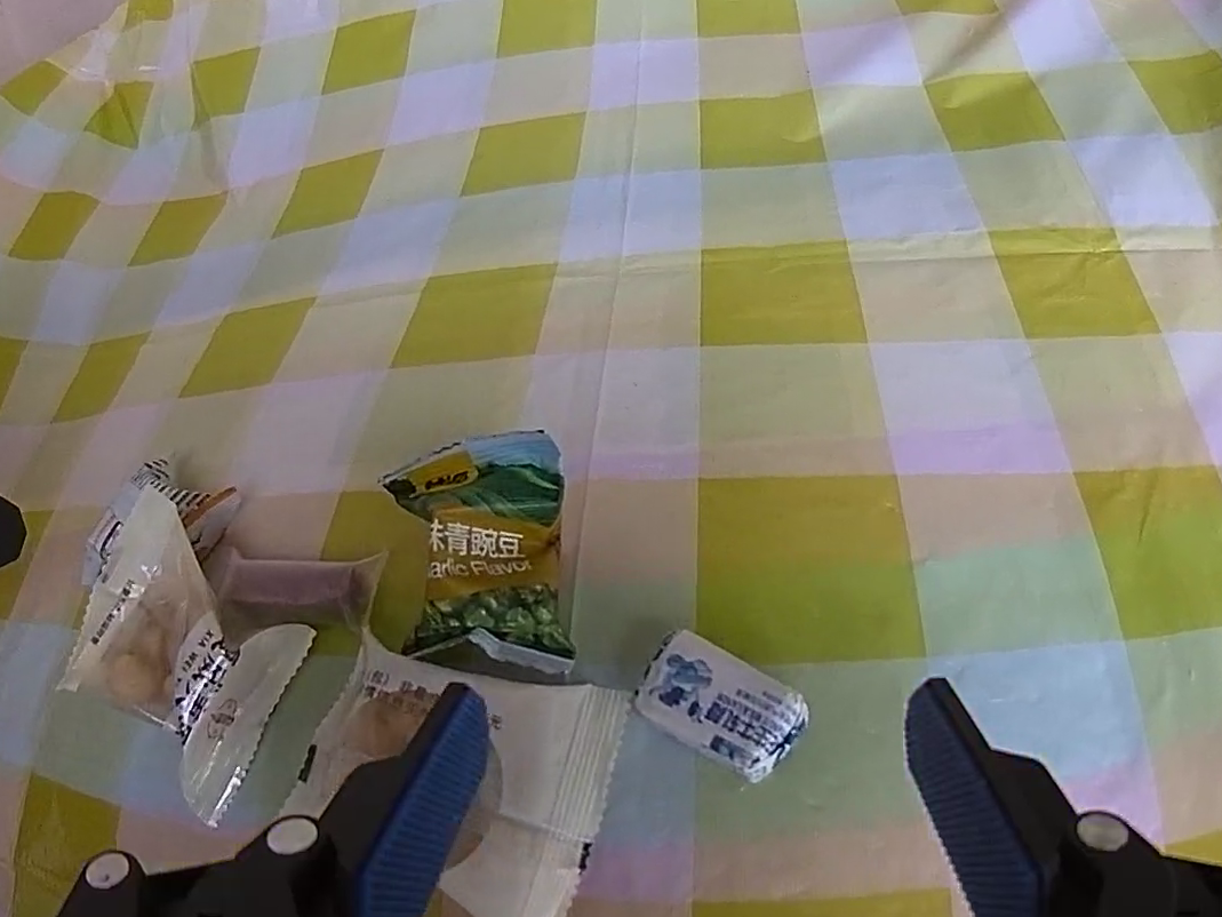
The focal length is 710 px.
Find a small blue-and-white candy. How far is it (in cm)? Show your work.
Location: (727, 708)
Opposite edges: (648, 665), (792, 747)
Size in the image = √((792 − 648)² + (747 − 665)²) = 166 px
True size ≈ 3.6 cm
Distance = focal length × true size ÷ size in the image = 710 × 3.6 ÷ 166 = 15.4 cm
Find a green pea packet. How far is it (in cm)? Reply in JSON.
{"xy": [493, 565], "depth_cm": 16.0}
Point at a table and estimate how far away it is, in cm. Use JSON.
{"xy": [928, 335], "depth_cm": 22.4}
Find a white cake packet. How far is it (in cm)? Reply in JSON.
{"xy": [543, 790], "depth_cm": 14.1}
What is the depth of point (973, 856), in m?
0.082
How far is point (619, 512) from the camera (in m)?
0.193
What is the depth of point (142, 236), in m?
0.304
